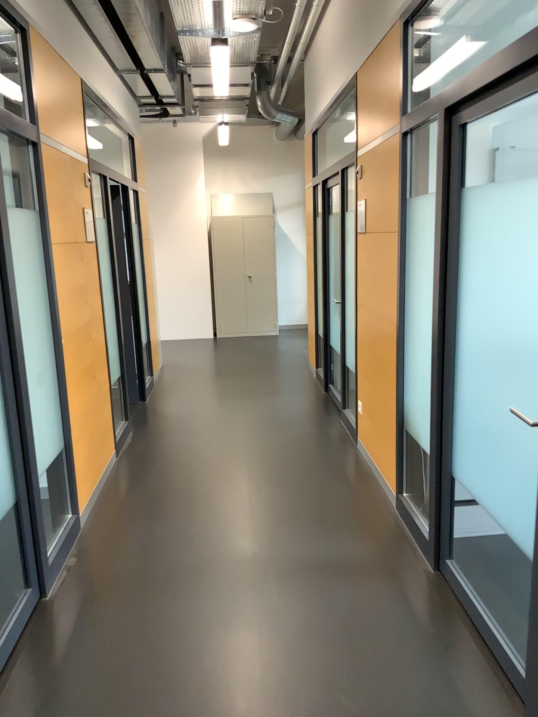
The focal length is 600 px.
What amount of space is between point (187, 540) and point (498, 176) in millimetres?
2795

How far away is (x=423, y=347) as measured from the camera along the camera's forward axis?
3.07m

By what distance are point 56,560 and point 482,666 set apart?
6.41ft

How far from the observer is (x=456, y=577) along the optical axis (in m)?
2.60

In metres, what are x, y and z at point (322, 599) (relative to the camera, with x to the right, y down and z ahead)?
(0.24, 1.10, 2.62)

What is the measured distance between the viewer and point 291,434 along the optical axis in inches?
186

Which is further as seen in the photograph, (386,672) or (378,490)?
(378,490)

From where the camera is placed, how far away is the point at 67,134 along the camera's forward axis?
3293mm

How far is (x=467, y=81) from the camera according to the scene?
6.68ft

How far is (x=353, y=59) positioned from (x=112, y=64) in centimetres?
195

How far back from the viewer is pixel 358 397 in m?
4.27

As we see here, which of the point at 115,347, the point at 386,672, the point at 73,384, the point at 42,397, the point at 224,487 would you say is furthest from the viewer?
the point at 115,347

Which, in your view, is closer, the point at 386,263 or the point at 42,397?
the point at 42,397

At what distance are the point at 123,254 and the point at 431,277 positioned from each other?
301 cm

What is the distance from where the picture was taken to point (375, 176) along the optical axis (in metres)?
3.62

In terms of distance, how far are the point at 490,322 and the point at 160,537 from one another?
205cm

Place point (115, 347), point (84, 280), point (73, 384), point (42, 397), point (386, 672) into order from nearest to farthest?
point (386, 672), point (42, 397), point (73, 384), point (84, 280), point (115, 347)

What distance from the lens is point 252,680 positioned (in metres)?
2.16

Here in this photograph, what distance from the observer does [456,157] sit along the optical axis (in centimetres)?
240

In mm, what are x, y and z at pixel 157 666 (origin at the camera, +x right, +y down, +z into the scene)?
(-419, 1193, 2248)

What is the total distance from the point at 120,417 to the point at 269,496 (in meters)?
1.58

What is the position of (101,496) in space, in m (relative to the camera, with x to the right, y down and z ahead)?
(-1.04, 0.91, 3.72)

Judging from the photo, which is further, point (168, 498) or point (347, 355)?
point (347, 355)
